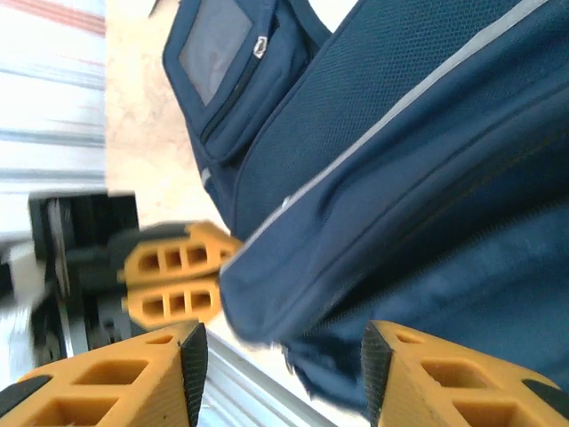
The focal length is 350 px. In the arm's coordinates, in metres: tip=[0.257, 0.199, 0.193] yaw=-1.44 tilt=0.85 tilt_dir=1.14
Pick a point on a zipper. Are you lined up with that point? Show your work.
Zipper: at (245, 76)
Spot straight below the gripper: (483, 257)
Error right in the picture ≈ -0.135 m
Error up in the picture ≈ 0.129 m
Picture right, in the arm's axes = (cos(yaw), sin(yaw)) = (cos(-1.44), sin(-1.44)) = (0.130, -0.991)
Picture up, in the arm's axes = (-sin(yaw), cos(yaw)) = (0.991, 0.130)
Move = error right × picture right + error up × picture up = -0.135 × (0.130, -0.991) + 0.129 × (0.991, 0.130) = (0.110, 0.151) m
New position = tip + move = (0.257, 0.199) + (0.110, 0.151) = (0.367, 0.350) m
Length of the move = √(0.110² + 0.151²) = 0.187 m
Lined up (within 0.02 m)? 0.187 ≥ 0.02, so no
